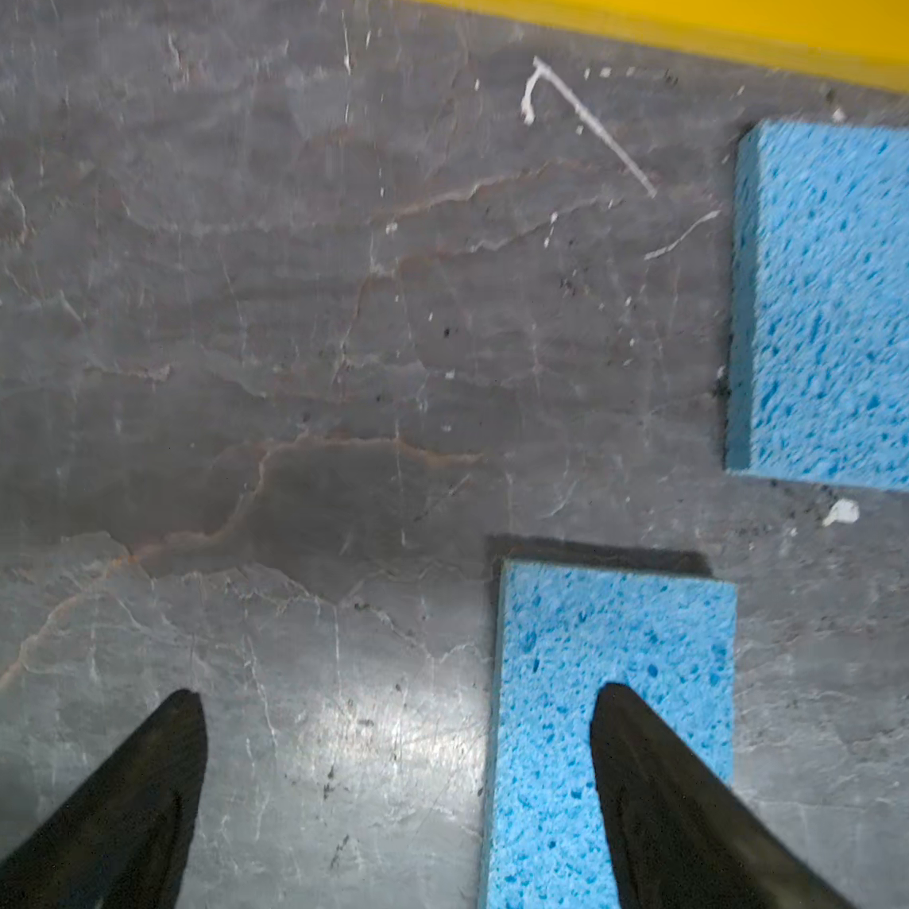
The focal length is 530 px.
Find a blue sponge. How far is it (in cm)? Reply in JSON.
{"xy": [859, 306], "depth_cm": 18.3}
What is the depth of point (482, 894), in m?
0.175
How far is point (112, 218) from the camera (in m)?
0.216
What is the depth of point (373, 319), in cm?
20.6
